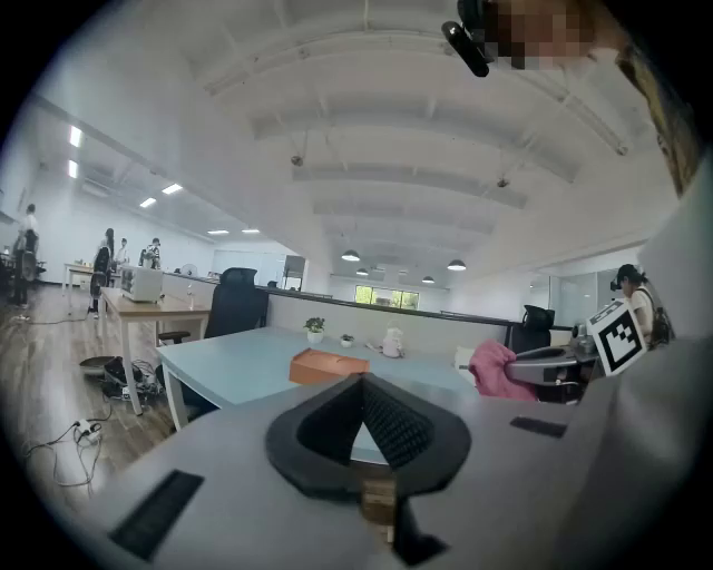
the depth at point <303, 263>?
569.1 cm.

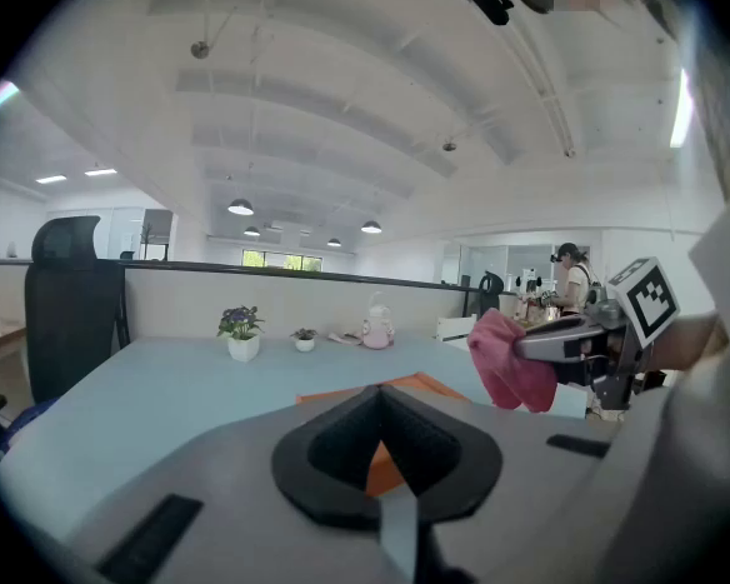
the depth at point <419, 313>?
101.3 cm.

